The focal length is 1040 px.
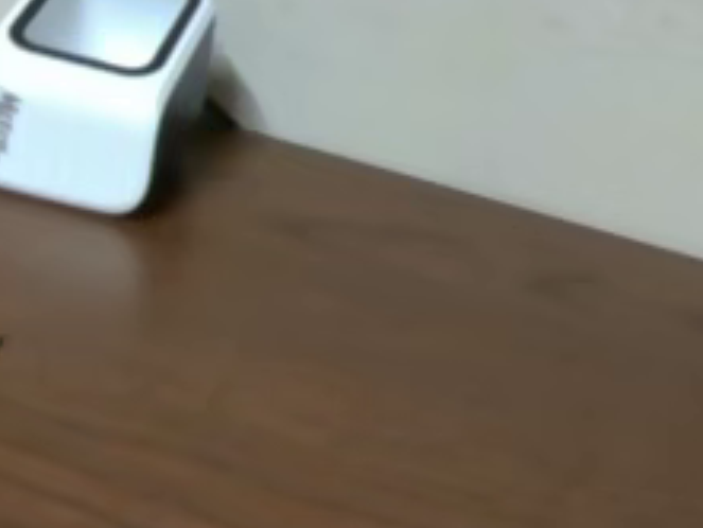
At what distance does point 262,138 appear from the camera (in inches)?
24.85

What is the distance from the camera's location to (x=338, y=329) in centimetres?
45.9

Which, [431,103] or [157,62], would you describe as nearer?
[157,62]

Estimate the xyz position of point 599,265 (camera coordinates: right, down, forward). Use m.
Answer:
(0.139, 0.001, 0.566)

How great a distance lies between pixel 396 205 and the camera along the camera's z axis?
23.09 inches

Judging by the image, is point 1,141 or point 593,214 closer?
point 1,141

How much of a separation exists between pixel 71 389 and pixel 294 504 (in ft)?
0.32

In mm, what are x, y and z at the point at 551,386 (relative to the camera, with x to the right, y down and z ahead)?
(90, 54, 450)

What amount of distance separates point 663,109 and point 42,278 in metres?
0.34

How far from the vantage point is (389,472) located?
1.238 ft

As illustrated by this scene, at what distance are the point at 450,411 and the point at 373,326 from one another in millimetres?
66

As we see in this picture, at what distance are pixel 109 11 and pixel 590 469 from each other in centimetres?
32.3

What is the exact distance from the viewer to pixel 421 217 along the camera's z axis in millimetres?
576

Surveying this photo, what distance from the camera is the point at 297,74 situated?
0.62 meters

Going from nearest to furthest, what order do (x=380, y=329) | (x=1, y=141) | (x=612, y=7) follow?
1. (x=380, y=329)
2. (x=1, y=141)
3. (x=612, y=7)

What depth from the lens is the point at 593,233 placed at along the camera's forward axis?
1.980 ft

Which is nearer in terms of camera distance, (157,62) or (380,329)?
(380,329)

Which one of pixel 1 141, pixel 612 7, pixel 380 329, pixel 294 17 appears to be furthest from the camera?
pixel 294 17

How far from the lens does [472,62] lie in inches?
23.27

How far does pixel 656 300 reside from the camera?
542mm

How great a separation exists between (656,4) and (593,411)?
244 mm

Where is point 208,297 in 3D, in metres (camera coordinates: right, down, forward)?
(-0.060, 0.015, 0.465)

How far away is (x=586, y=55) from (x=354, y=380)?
0.841ft
